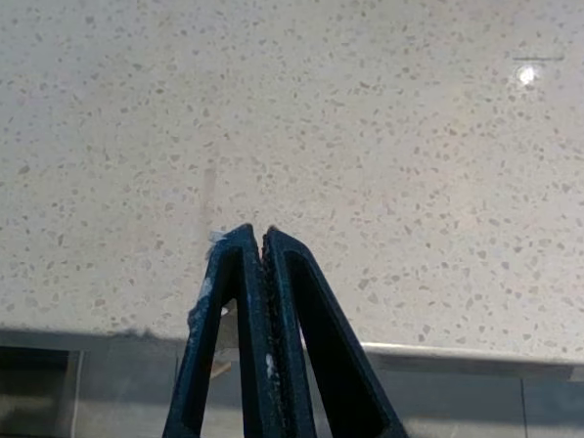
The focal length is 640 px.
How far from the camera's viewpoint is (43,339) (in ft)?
0.89

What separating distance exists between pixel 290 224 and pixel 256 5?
123mm

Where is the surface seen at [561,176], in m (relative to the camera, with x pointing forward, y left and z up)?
(0.317, -0.124, 0.019)

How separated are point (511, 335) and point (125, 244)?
0.568 feet

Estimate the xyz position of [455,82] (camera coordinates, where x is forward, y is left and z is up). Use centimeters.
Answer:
(33.1, -7.8, 6.6)

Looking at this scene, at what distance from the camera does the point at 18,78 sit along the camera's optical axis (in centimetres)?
30.5

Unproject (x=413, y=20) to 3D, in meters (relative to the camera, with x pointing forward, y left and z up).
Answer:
(0.344, -0.060, 0.101)

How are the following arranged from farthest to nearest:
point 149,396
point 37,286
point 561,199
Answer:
point 149,396
point 561,199
point 37,286

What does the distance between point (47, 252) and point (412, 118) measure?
0.18 metres

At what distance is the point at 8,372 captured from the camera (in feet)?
3.60

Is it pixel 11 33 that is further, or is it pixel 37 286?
pixel 11 33

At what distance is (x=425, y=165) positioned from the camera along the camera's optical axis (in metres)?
0.31

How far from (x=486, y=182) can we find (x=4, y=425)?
103.9 centimetres

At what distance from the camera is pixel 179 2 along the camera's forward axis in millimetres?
332

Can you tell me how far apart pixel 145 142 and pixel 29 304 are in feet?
0.31

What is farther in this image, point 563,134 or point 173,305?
point 563,134

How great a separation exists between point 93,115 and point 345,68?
5.00 inches

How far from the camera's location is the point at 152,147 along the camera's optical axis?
29.8 cm

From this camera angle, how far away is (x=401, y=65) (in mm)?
332

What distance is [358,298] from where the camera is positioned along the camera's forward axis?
281mm

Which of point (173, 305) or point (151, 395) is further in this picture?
point (151, 395)

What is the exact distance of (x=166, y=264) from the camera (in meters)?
0.28

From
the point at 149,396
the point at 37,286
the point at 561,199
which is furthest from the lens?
the point at 149,396
